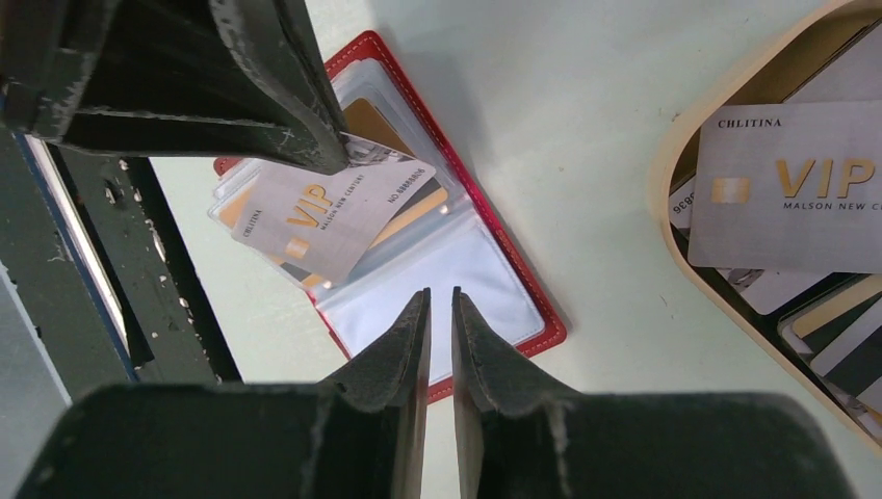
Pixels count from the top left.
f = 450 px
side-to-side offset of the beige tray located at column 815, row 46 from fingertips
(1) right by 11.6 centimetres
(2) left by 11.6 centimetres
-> (1) right by 11.6 centimetres
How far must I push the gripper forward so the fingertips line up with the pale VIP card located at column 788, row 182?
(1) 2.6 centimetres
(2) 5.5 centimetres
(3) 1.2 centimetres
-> (1) 2.6 centimetres
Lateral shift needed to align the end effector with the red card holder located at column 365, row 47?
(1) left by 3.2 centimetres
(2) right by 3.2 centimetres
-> (1) left by 3.2 centimetres
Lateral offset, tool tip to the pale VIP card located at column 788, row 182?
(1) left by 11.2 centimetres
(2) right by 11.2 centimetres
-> (2) right by 11.2 centimetres
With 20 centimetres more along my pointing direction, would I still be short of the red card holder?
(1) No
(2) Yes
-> (1) No
